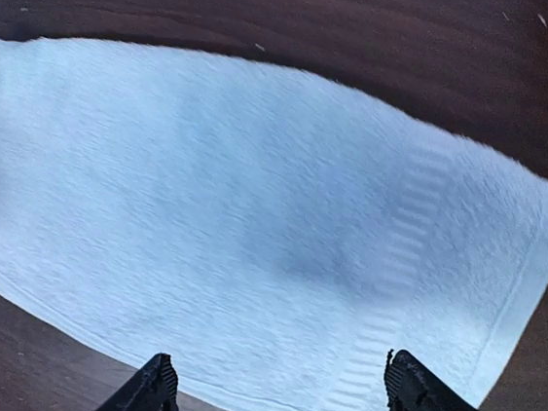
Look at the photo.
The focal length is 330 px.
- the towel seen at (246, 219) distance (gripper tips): 7.5 cm
